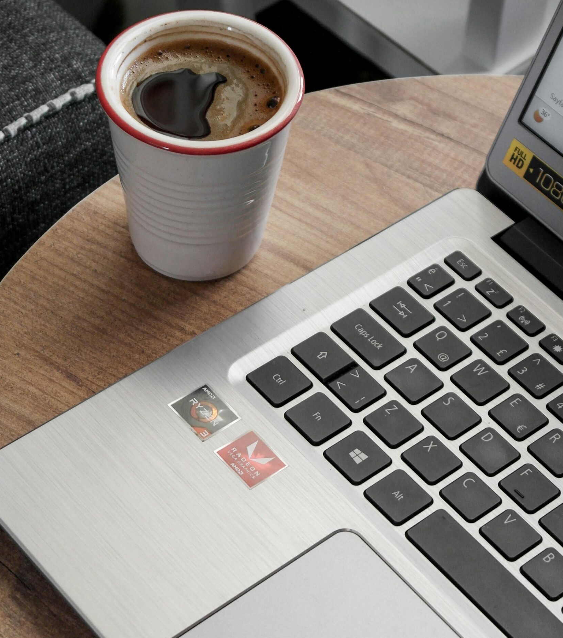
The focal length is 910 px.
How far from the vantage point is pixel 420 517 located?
0.42m

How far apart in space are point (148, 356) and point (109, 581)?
0.45 ft

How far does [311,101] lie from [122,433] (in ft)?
0.95

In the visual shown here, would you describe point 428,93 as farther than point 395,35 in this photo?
No

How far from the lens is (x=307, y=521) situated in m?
0.42

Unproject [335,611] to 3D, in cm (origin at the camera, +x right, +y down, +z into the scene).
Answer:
(2, 12, 39)

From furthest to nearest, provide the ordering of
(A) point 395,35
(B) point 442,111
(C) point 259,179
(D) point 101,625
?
(A) point 395,35 > (B) point 442,111 > (C) point 259,179 > (D) point 101,625

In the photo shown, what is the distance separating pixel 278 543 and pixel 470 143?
0.32 metres

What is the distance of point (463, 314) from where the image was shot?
0.48 meters

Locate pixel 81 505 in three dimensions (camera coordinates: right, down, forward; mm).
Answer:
(-90, 84, 414)

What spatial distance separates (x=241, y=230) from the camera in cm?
49

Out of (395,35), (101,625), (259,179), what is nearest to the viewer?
(101,625)

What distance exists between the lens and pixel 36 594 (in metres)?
0.42

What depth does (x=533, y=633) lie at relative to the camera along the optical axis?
388 mm

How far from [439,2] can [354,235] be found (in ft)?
1.80

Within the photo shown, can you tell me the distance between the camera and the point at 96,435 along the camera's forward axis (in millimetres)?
437

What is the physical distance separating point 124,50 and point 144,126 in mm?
51

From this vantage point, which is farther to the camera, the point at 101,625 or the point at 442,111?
the point at 442,111

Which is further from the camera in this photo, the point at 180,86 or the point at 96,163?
the point at 96,163

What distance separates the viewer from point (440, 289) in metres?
0.49

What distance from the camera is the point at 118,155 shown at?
455 mm

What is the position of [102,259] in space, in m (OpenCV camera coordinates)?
(-0.10, -0.03, 0.54)

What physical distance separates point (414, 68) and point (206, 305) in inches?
22.1
